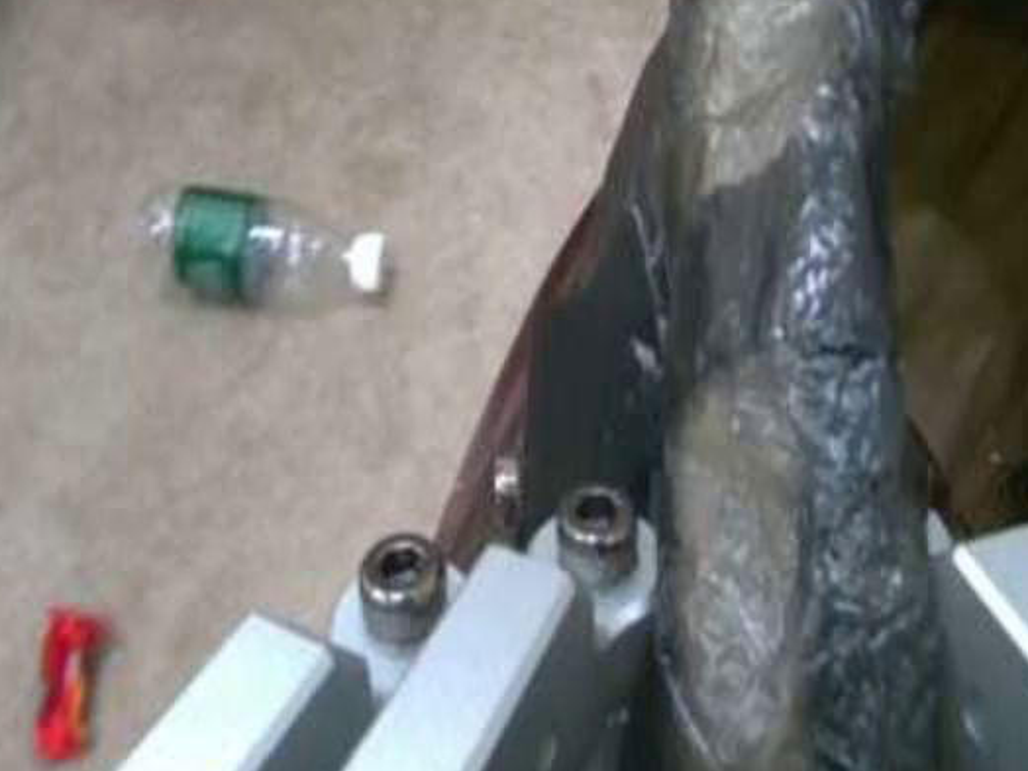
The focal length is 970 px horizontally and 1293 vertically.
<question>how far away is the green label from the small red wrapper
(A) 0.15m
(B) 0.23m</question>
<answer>B</answer>
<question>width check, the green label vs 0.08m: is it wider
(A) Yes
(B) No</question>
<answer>B</answer>
